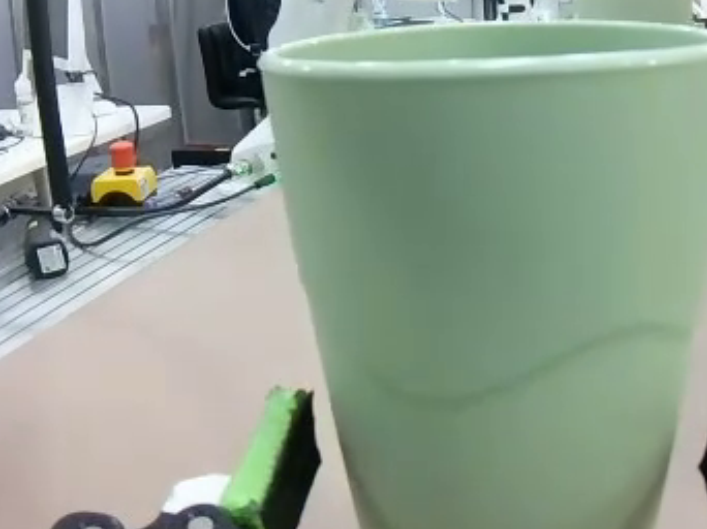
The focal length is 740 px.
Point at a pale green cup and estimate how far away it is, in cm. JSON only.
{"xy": [501, 184], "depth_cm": 10.6}
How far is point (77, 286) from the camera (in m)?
0.78
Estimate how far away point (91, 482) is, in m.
0.25
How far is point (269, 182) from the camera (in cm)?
101.4
